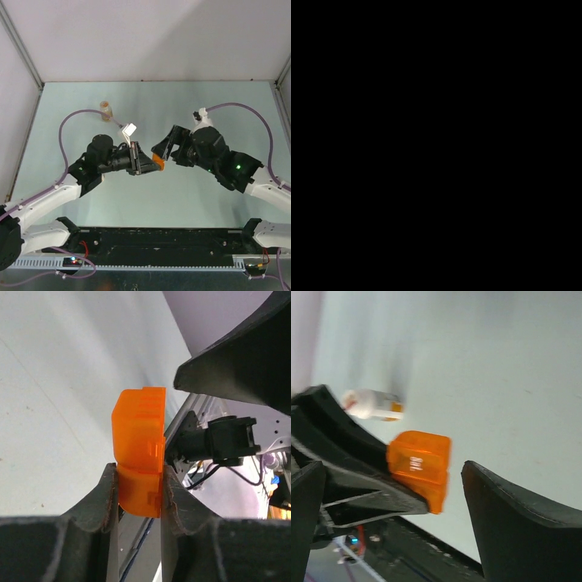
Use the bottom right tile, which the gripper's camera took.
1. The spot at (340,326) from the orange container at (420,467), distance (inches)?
21.4
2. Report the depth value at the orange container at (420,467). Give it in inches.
7.0
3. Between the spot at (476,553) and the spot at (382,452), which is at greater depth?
spot at (476,553)
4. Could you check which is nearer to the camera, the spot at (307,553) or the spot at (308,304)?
spot at (307,553)
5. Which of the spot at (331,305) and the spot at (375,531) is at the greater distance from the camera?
spot at (331,305)
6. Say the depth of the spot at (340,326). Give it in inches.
23.2
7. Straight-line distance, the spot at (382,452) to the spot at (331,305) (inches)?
22.8
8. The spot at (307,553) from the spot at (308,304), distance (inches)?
28.6
